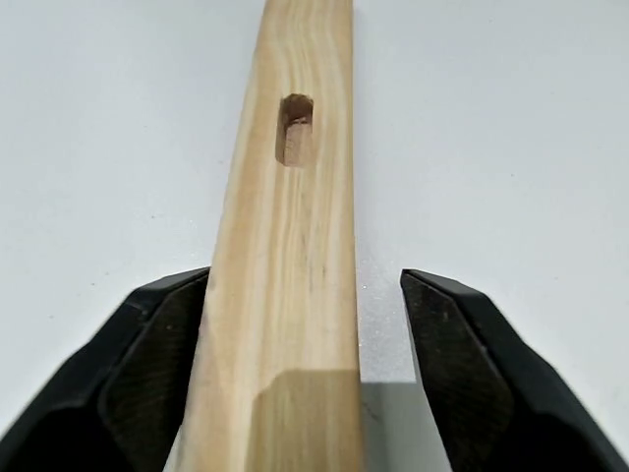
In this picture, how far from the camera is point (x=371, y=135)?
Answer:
13.1 cm
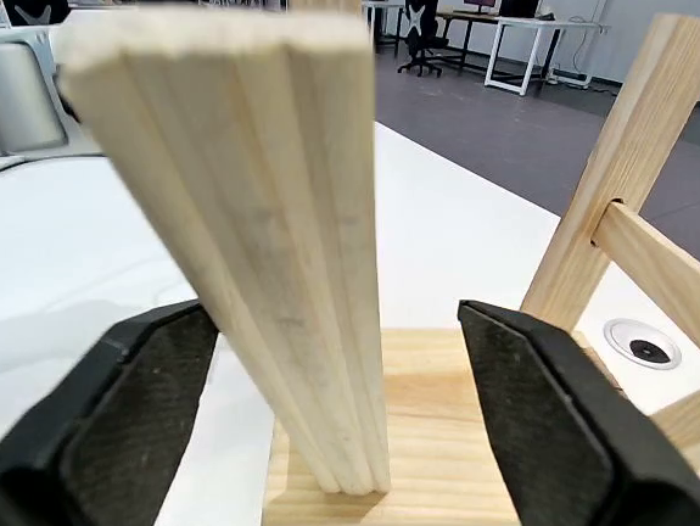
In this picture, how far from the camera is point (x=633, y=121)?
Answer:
18.5 cm
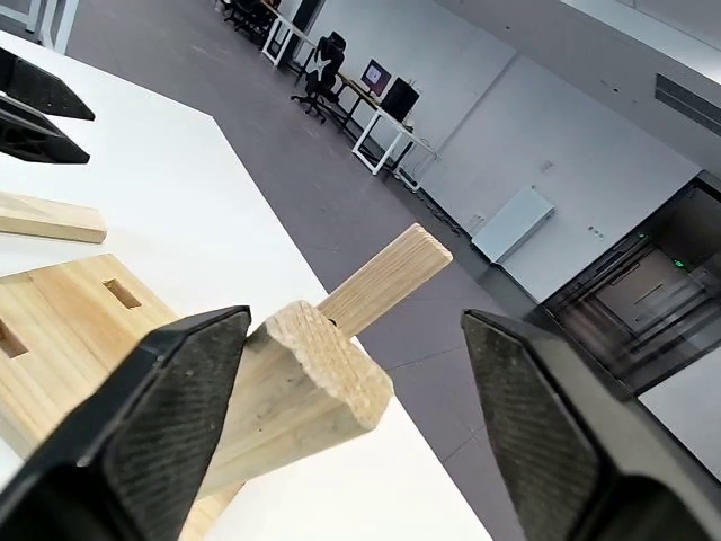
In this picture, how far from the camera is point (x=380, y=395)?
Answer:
11.1 cm
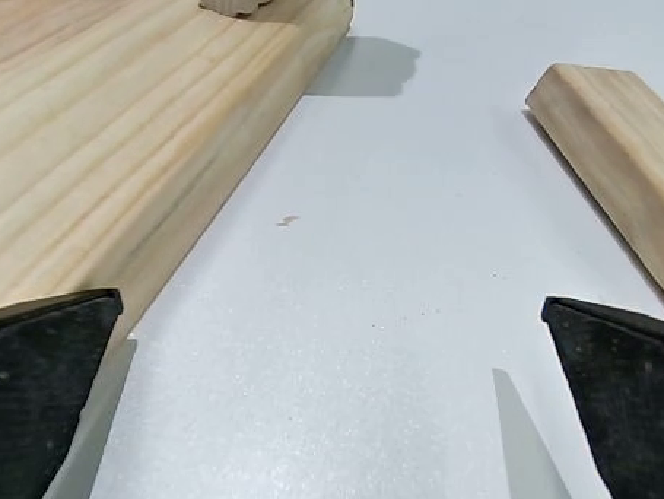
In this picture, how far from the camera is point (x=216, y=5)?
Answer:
16.7 cm
